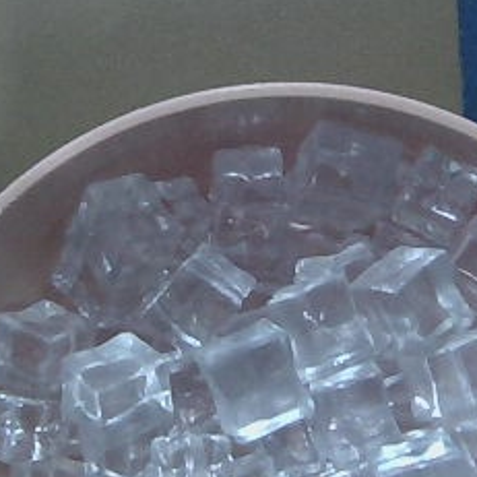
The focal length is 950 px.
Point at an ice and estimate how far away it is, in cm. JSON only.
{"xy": [34, 339], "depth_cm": 26.9}
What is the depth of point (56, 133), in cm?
32.4
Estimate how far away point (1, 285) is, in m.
0.26
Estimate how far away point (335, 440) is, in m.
0.26
